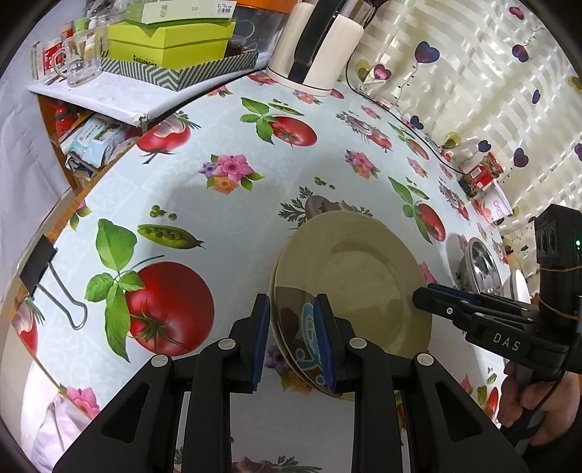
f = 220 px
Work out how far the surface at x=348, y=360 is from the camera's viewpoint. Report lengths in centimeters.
7.2 centimeters or so.

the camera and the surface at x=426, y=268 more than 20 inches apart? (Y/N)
N

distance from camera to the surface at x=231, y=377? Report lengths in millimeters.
The surface at x=231, y=377 sits about 65 millimeters away.

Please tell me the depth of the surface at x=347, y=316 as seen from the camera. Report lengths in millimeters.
150 millimeters.

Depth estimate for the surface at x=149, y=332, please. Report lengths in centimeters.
Looks like 12.1 centimeters.

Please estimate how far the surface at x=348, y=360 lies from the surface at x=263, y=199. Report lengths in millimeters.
Approximately 160 millimeters.

